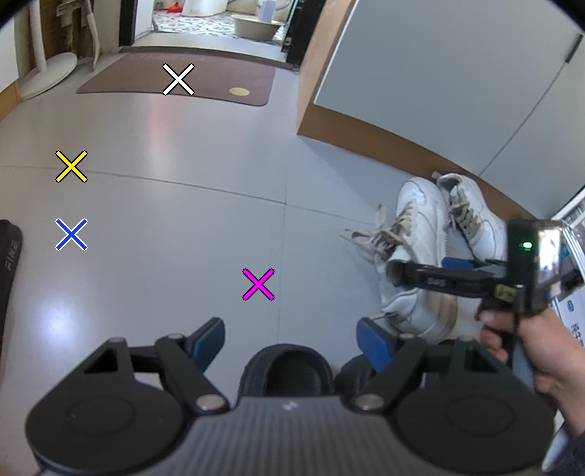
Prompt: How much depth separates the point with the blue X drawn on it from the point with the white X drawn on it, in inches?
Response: 12 inches.

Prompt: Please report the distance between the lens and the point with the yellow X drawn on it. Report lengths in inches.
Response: 14 inches.

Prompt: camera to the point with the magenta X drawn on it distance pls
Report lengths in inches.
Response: 14 inches.

